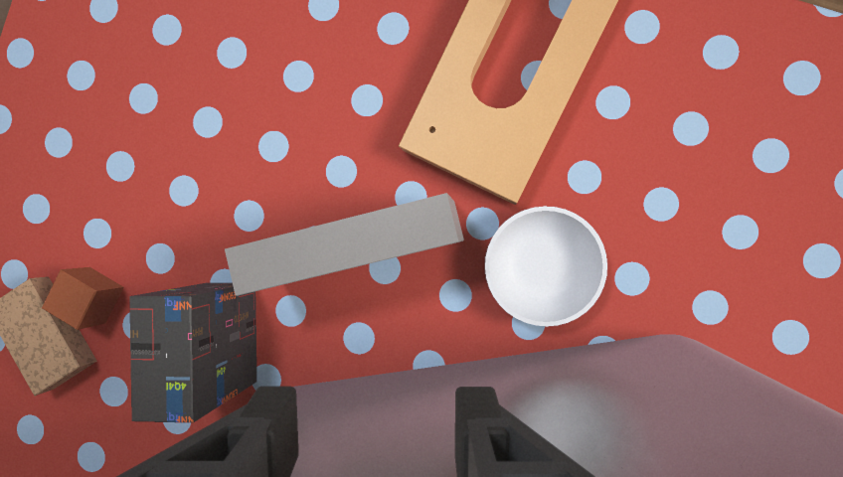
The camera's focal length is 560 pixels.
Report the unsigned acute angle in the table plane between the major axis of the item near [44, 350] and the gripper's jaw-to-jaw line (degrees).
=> 58°
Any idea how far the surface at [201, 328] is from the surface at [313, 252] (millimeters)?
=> 87 millimetres
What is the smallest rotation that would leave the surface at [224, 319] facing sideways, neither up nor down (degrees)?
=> 0°
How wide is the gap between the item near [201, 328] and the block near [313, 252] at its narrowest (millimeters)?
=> 21 millimetres
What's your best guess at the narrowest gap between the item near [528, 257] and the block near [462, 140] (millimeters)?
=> 7 millimetres
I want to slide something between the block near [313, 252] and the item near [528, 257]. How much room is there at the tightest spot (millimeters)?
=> 19 millimetres
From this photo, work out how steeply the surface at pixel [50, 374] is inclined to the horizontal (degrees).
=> 0°
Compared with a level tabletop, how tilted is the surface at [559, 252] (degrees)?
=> 0°
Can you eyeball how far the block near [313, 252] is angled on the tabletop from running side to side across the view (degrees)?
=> 14°
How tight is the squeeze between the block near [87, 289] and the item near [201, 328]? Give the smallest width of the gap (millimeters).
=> 70 millimetres
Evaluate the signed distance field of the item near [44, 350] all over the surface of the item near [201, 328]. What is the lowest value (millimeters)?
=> 94 millimetres
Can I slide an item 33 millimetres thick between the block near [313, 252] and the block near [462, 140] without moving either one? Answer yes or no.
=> no
